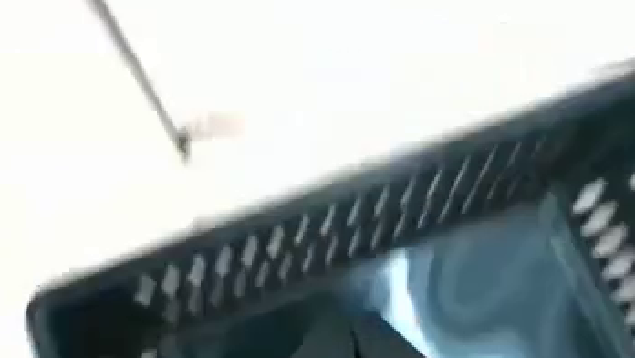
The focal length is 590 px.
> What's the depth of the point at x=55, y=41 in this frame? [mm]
about 247 millimetres
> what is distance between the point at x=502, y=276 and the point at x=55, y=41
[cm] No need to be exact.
about 20 centimetres
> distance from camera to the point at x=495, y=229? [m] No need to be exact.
about 0.19 metres
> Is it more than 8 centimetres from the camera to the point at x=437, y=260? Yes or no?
yes
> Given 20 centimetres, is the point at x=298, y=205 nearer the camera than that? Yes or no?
yes
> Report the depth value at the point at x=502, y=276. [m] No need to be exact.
about 0.18 metres
